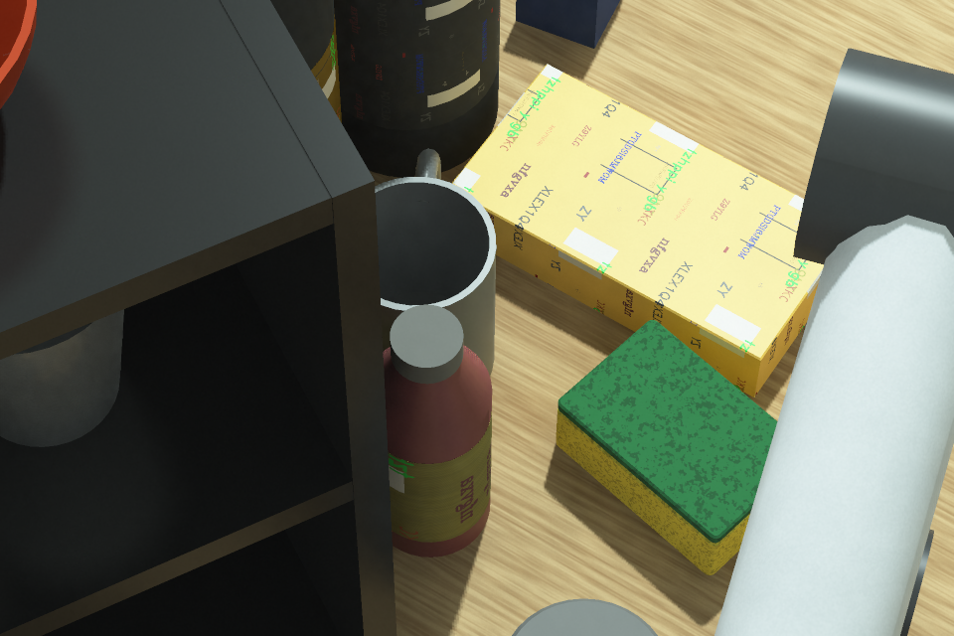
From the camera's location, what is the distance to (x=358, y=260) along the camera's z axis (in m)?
0.914

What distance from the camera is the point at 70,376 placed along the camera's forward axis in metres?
0.994

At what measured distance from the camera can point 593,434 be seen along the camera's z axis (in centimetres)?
123.7

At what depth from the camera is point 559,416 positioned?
1.252m

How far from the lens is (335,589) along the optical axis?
1.174 meters

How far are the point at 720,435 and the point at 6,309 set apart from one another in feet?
1.510

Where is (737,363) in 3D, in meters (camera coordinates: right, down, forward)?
(0.119, 0.021, 1.275)

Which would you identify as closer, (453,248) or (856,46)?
(453,248)

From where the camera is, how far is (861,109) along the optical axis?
67.8 cm

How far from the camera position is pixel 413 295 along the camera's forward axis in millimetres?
1315

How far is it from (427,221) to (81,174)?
39.6cm

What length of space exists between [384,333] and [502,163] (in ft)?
0.437

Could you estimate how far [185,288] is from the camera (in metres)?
1.081

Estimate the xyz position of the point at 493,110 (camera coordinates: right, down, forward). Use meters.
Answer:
(0.008, -0.101, 1.357)

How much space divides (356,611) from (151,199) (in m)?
0.317

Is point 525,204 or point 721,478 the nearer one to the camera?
point 721,478

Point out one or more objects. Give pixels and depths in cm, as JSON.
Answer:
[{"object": "bottle", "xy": [436, 433], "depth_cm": 115.7}, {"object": "box", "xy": [645, 226], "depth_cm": 129.9}]

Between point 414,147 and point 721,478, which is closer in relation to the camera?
point 721,478
